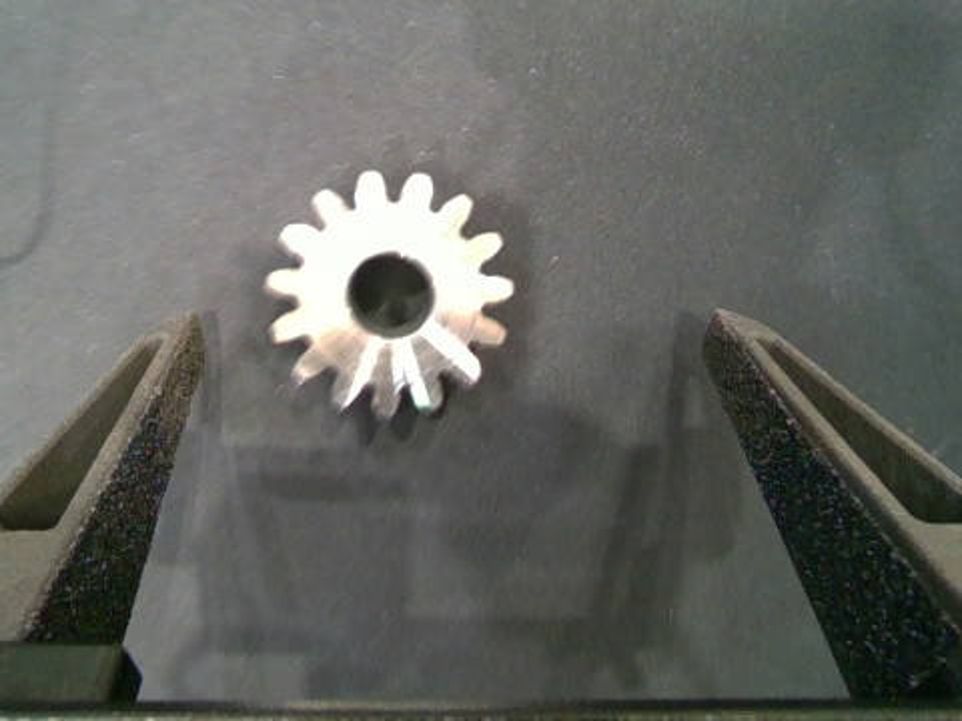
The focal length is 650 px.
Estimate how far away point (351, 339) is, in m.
0.114
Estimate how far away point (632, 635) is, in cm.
14.9
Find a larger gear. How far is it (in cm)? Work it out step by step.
Pixel: (391, 291)
Edge pixels: (375, 174), (401, 390)
Span in the image = √((401 − 375)² + (390 − 174)²) = 218 px
Physical span ≈ 3.8 cm
Distance from the camera = focal length × physical span ÷ span in the image = 650 × 3.8 ÷ 218 = 11.3 cm
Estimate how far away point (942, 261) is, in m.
0.136
